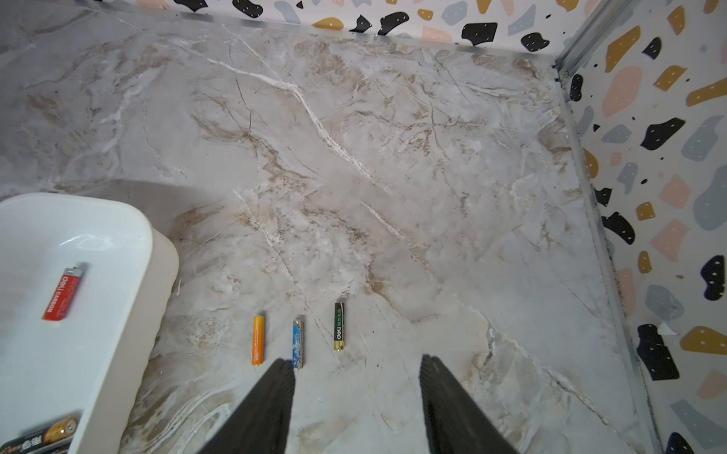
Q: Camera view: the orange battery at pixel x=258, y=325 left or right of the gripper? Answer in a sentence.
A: To reach the orange battery at pixel x=258, y=325, the hand has to go left.
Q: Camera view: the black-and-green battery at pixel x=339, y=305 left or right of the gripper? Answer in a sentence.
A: To reach the black-and-green battery at pixel x=339, y=305, the hand has to go left.
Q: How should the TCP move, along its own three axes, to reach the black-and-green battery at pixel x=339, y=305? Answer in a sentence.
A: Move the gripper 2.2 cm left, 10.4 cm down and 14.5 cm forward.
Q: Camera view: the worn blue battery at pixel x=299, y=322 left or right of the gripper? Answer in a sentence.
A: To reach the worn blue battery at pixel x=299, y=322, the hand has to go left.
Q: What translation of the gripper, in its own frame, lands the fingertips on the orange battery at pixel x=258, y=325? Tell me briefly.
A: Go 10.3 cm left, 11.3 cm down and 12.7 cm forward.
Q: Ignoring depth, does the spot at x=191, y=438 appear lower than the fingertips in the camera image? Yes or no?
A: Yes.
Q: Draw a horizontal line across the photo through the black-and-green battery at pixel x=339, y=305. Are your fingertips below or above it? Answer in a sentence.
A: The fingertips appear below the black-and-green battery at pixel x=339, y=305 in the photo.
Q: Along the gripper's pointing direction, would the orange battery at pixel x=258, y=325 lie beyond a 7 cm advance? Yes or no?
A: Yes
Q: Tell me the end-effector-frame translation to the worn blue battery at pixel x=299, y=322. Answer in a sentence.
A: It's 6.3 cm left, 11.3 cm down and 13.1 cm forward in the gripper's frame.
